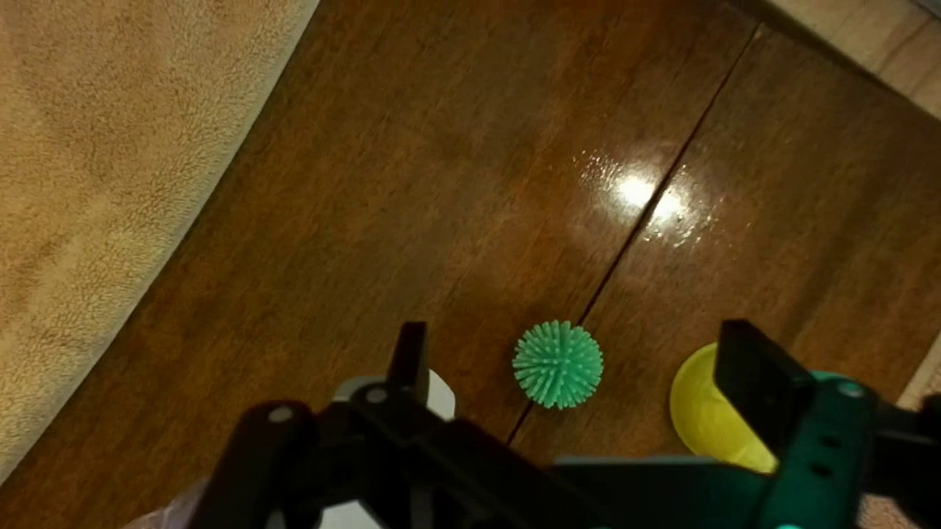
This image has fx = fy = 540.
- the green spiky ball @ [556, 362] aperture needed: 4 centimeters
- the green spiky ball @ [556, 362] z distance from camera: 22 centimeters
